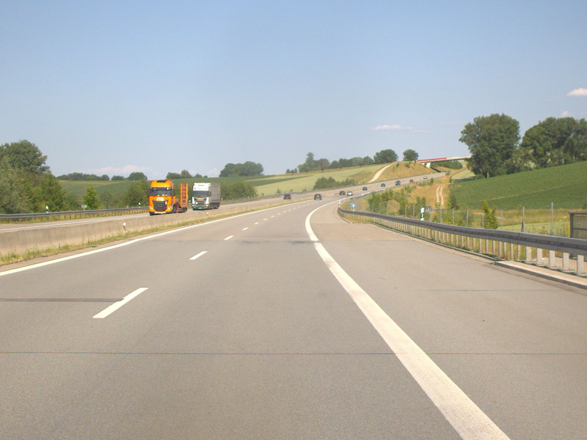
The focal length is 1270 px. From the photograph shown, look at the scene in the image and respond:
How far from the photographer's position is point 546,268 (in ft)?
92.3

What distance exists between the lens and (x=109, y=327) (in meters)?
15.4

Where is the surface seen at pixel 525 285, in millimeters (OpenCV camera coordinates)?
(4334, 1213, 23751)

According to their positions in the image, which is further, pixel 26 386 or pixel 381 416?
pixel 26 386

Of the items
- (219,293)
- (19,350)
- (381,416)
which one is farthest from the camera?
(219,293)

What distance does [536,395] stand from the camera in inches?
399

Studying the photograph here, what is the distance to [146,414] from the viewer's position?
918 cm

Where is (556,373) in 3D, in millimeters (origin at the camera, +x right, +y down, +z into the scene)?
(2378, 1381, 11488)

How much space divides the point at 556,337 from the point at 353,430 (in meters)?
6.34

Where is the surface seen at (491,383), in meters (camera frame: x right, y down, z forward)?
(1.68, 1.39, 10.81)

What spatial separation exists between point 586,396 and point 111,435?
399cm

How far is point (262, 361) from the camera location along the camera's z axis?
482 inches

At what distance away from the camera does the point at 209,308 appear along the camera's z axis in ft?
59.5

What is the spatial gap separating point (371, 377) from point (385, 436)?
2746 millimetres

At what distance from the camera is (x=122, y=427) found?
8.70 meters

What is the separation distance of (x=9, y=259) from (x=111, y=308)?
13.2m

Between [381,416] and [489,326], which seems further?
[489,326]

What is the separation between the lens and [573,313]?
17612 mm

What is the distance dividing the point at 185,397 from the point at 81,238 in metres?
33.4

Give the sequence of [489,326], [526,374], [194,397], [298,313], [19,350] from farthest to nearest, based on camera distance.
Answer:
1. [298,313]
2. [489,326]
3. [19,350]
4. [526,374]
5. [194,397]

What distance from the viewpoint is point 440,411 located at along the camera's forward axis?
9382 mm

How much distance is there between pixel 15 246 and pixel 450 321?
19131 mm

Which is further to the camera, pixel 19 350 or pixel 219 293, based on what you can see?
pixel 219 293
